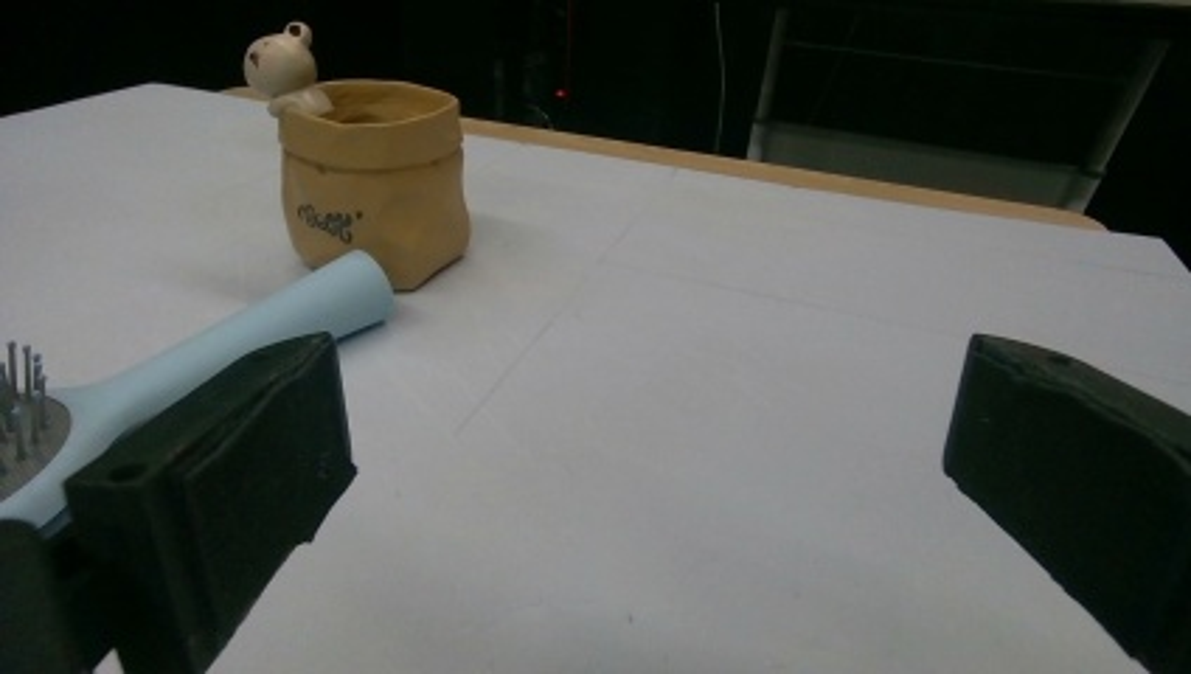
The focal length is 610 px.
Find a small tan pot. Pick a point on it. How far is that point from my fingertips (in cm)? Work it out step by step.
Where the fingertips would meet: at (642, 372), depth: about 11.2 cm
Small tan pot: at (372, 178), depth: about 24.8 cm
Forward = object depth - fingertip depth = 24.8 - 11.2 = 13.6 cm
Right of the fingertips: about -9.9 cm
Down from the fingertips: about -7.1 cm
Straight-line distance = sqrt(forward^2 + right^2 + down^2) = sqrt(13.6^2 + (-9.9)^2 + (-7.1)^2) = 18.3 cm
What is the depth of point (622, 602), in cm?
16.0
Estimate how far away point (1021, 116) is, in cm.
139.2
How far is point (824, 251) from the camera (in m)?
0.331
